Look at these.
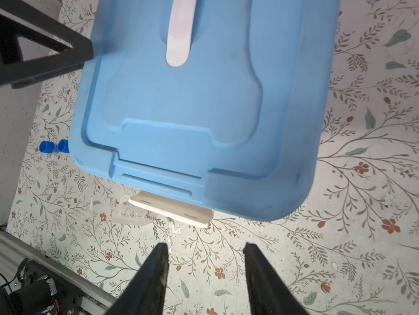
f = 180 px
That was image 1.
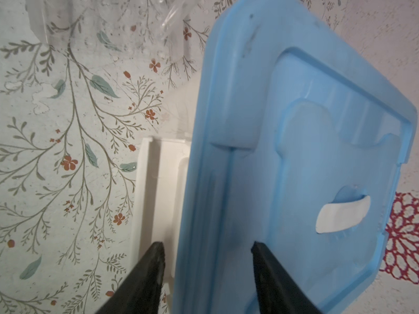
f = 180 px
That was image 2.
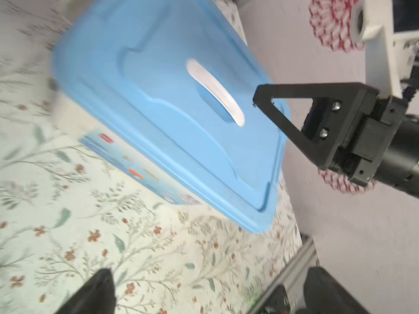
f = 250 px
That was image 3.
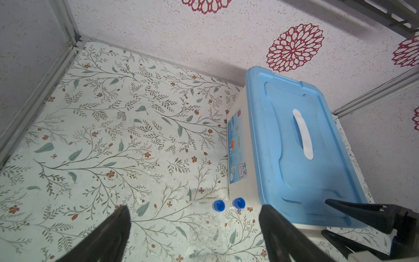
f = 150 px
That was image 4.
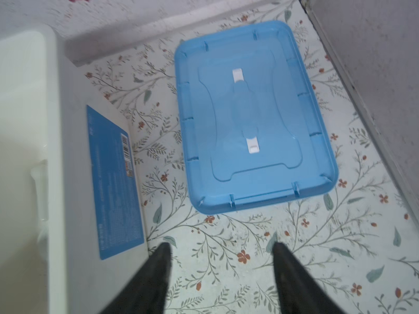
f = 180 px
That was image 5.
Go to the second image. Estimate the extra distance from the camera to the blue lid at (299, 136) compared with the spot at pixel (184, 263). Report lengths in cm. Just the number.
2.0
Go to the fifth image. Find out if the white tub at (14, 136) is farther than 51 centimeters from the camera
no
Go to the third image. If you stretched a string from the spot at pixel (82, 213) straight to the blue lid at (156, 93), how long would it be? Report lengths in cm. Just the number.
21.3
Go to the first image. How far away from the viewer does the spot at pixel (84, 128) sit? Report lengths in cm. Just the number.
18.5
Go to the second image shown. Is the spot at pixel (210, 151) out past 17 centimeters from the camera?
no
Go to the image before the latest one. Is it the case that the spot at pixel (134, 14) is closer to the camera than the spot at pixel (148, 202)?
no
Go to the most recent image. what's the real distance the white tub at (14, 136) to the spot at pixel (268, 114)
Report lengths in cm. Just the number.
46.2
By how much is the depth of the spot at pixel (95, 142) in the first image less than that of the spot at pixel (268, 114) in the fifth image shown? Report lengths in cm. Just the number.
14.3
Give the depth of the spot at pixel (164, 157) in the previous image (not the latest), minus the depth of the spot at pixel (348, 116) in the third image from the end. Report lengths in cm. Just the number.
21.7
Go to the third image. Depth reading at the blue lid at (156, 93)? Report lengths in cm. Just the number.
26.1
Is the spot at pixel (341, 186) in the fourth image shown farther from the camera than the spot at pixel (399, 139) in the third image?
yes
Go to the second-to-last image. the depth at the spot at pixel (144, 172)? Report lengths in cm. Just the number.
36.8
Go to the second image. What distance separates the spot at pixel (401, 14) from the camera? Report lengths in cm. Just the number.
37.0
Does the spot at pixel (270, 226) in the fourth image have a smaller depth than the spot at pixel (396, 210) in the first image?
yes
